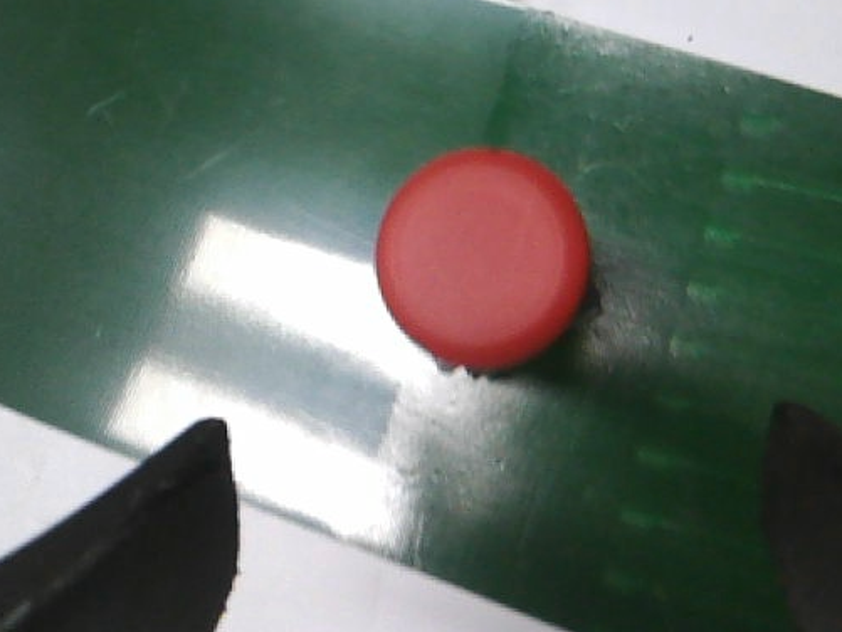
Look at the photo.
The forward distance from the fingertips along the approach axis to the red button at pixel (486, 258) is 0.037 meters.
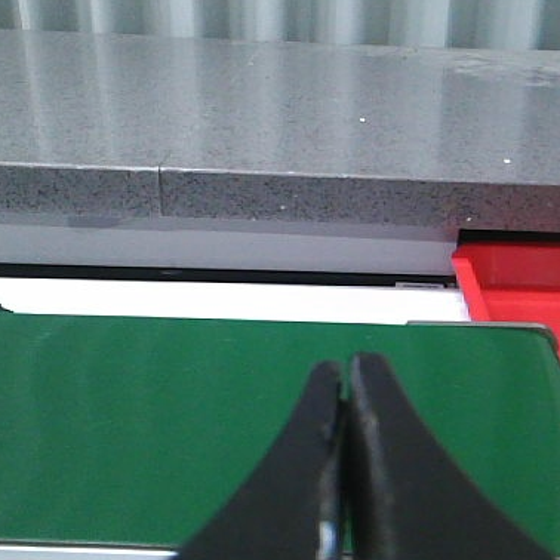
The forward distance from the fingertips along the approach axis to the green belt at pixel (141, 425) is 0.156 meters.
